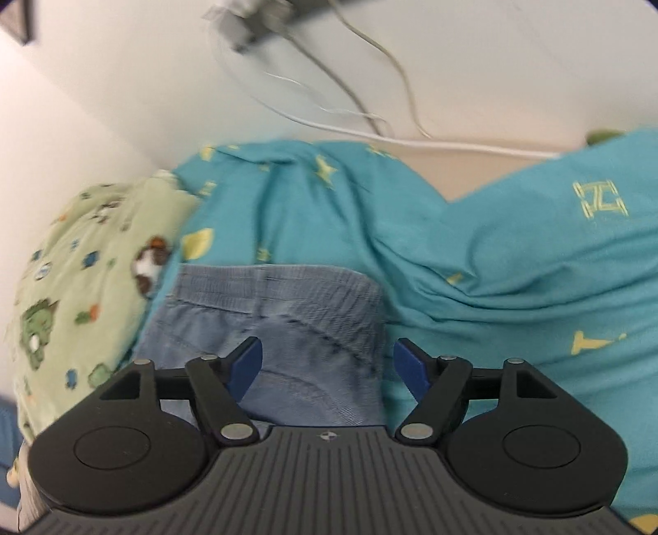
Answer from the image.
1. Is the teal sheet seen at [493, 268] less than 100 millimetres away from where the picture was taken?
no
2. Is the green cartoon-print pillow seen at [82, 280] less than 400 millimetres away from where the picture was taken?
no
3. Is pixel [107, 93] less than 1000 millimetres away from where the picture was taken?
yes
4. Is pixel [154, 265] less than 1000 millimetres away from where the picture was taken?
yes
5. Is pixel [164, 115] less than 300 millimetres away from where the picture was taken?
no
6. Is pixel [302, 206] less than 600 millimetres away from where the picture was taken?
yes
